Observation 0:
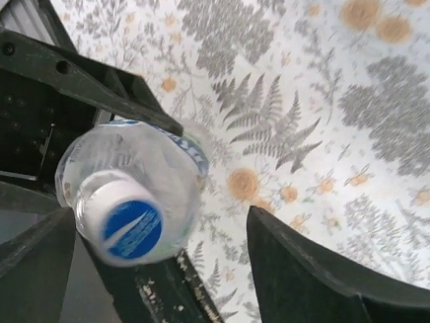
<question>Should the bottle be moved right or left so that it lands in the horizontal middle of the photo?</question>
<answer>right</answer>
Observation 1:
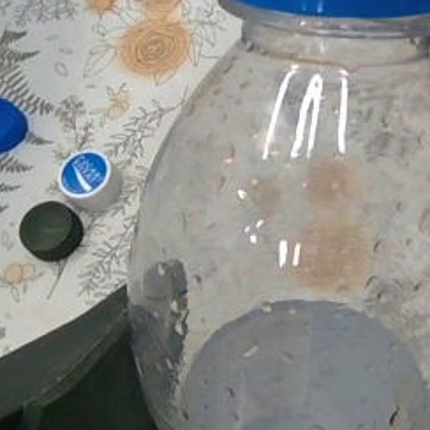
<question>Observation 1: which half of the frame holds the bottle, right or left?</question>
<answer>right</answer>
